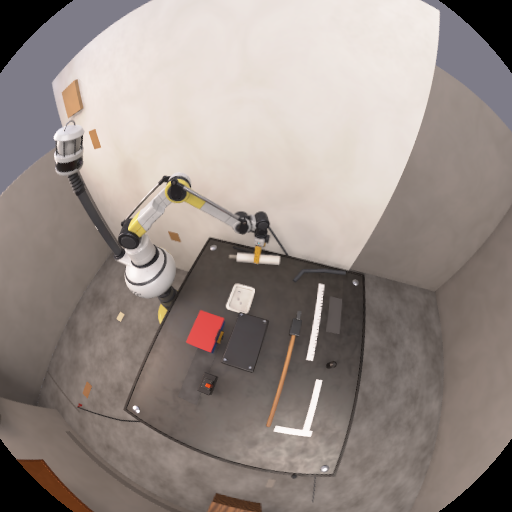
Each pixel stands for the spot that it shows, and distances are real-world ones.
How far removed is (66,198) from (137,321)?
1.644 m

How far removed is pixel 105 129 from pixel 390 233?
2643mm

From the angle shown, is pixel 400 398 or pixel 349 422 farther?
pixel 400 398

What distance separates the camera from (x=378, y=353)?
1475 millimetres

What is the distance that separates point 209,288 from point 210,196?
1.882ft

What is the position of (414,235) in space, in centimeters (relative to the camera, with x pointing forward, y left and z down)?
(145.1, -161.5, -20.9)

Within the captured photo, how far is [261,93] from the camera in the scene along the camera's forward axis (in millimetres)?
601

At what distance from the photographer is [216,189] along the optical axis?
3.575ft

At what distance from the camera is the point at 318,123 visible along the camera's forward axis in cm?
64.4

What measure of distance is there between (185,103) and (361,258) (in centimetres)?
215.5

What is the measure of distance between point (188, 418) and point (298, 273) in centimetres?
99.6

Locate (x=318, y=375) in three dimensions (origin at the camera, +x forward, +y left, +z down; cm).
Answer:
(76.1, -30.4, 58.1)

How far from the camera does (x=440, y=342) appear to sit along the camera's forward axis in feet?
4.631

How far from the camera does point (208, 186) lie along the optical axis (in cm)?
108.7

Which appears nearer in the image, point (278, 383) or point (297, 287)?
point (278, 383)

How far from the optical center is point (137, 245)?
2.625 ft

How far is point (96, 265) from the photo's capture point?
1972mm

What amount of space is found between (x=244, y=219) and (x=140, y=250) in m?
0.544

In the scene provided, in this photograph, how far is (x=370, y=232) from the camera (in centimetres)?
98.1

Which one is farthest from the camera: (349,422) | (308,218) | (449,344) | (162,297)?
(449,344)

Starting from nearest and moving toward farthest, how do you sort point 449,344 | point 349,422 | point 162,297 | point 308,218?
1. point 349,422
2. point 308,218
3. point 162,297
4. point 449,344

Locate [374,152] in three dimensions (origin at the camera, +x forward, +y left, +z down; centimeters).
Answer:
(64.6, -53.2, -46.5)
